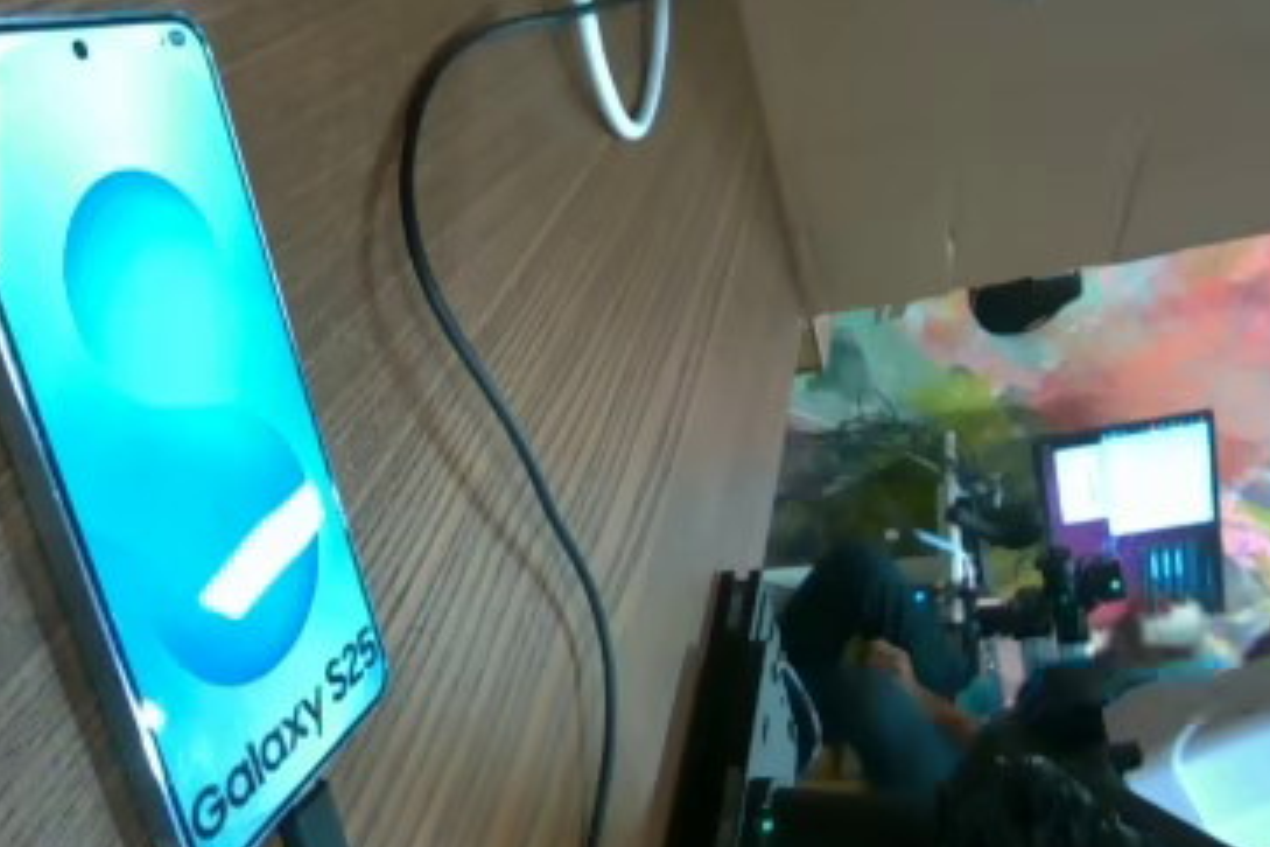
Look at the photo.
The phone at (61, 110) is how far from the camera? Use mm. 181
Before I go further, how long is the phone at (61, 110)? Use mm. 144
